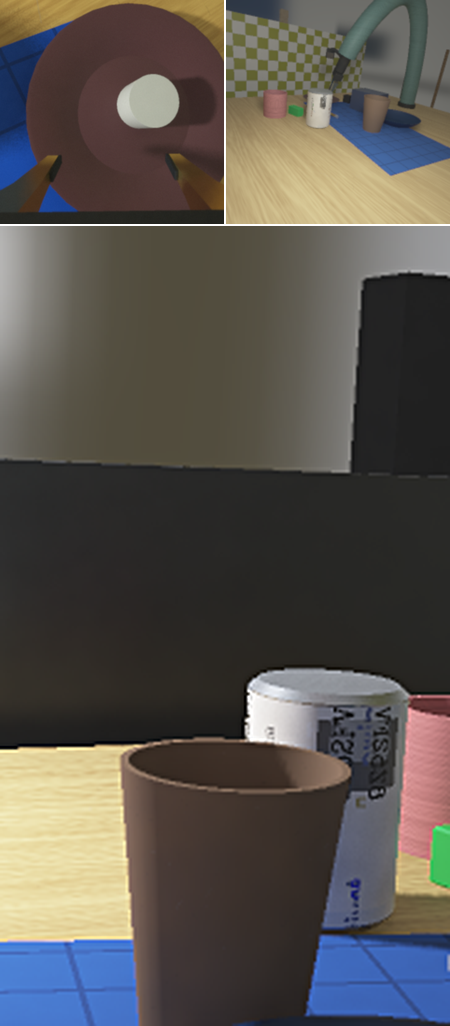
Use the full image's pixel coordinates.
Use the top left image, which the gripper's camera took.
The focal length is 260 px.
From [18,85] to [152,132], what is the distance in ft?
0.36

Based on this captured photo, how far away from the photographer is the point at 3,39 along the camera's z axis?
7.68 inches

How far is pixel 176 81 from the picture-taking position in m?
0.22

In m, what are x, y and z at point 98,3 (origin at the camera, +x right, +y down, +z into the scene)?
(-0.011, -0.088, 0.216)

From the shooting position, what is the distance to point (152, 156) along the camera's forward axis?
21.1cm

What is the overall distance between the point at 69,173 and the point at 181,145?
95mm

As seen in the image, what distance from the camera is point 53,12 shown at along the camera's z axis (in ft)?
0.68

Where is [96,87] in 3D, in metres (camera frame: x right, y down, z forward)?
(-0.012, -0.019, 0.204)

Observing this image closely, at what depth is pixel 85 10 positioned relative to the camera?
21.3 centimetres

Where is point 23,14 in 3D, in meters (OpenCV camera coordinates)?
(-0.067, -0.074, 0.200)

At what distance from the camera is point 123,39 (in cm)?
20.7

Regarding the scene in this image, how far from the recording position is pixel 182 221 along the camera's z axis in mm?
65

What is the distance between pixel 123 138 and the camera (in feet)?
0.68

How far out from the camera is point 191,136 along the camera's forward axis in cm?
22.0
